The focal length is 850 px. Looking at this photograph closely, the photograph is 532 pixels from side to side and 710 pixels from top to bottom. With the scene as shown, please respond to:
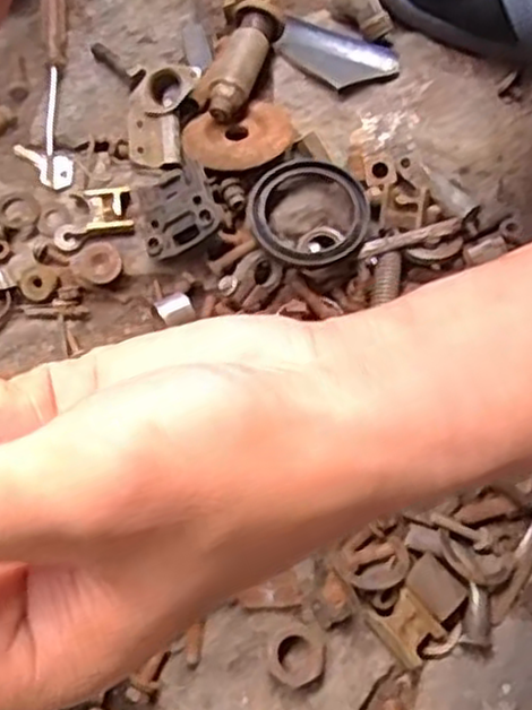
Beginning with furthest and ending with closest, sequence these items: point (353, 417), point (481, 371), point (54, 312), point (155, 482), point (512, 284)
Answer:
point (54, 312), point (512, 284), point (481, 371), point (353, 417), point (155, 482)

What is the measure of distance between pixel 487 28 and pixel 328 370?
43.3 centimetres

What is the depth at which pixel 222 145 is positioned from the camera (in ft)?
1.766

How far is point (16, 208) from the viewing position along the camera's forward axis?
1.740ft

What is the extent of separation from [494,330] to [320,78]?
403 mm

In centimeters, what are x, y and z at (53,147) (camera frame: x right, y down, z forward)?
(-13.9, -13.6, 54.6)

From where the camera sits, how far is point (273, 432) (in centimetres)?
16.6

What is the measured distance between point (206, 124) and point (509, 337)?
385 mm

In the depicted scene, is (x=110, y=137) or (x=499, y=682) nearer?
(x=499, y=682)

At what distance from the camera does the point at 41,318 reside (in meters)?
0.515

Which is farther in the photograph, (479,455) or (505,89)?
(505,89)

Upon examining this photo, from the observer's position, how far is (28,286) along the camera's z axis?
516 millimetres

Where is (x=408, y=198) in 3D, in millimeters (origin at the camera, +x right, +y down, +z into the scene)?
(90, -100, 537)

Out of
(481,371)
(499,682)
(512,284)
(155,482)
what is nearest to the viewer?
(155,482)

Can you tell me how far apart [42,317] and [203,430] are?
0.380 meters

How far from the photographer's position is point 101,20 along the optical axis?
1.909 ft

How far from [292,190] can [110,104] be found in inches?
5.44

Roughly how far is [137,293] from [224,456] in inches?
15.07

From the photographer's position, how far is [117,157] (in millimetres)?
544

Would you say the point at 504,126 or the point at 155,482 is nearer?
the point at 155,482

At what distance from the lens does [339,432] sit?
0.579 feet

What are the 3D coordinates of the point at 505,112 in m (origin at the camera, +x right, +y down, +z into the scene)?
(0.161, -0.164, 0.568)

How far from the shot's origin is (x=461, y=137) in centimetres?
55.1
